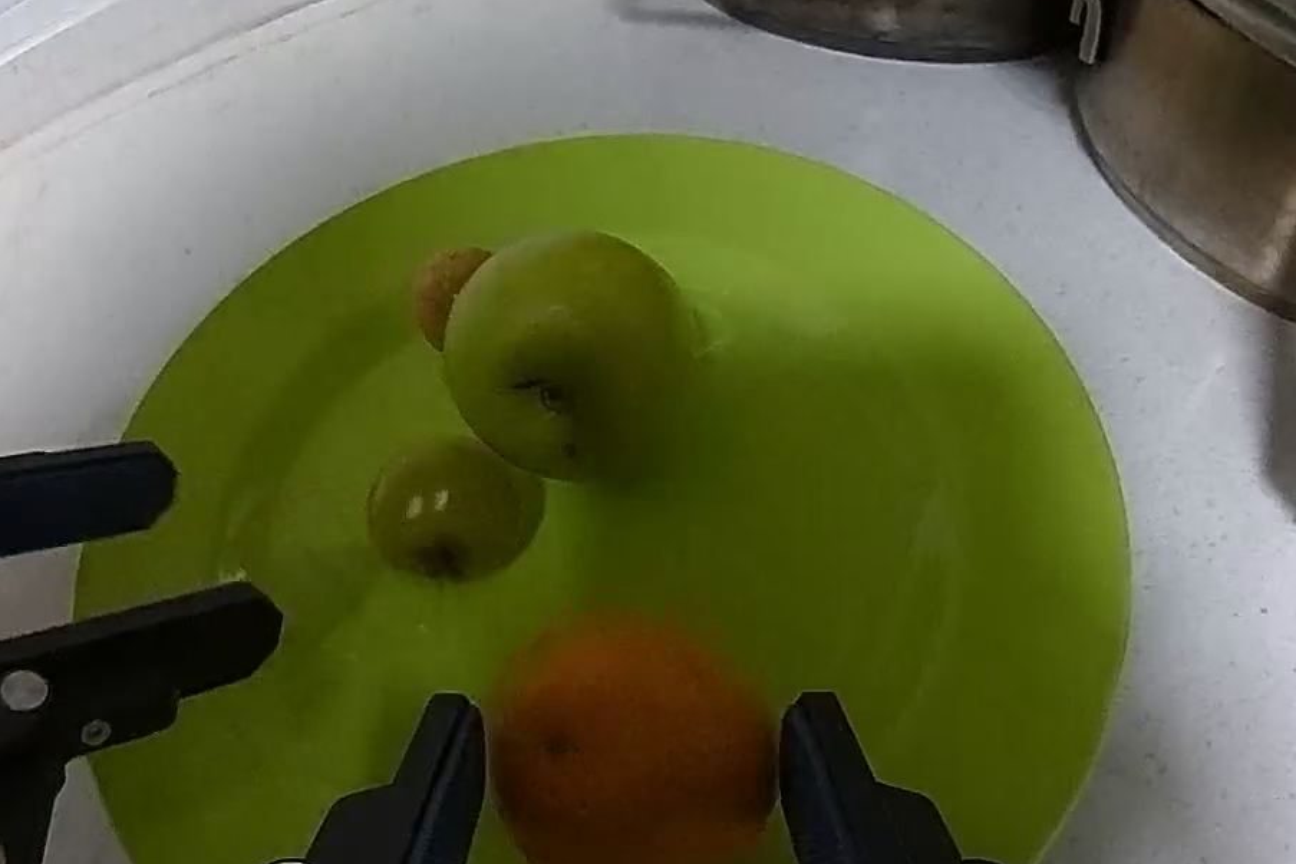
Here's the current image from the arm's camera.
Is a right pan the correct fix for the green plate located at (979, 411) being off-centre?
A. no B. yes
B

Could the gripper sweep through the whole left half of the photo and hit the part of the green plate located at (979, 411)?
A. yes B. no
B

Which side of the photo, bottom or top, should a crop start from so that the small green fruit located at (451, 507) disappears before the orange located at (637, 762)?
A. top B. bottom
A

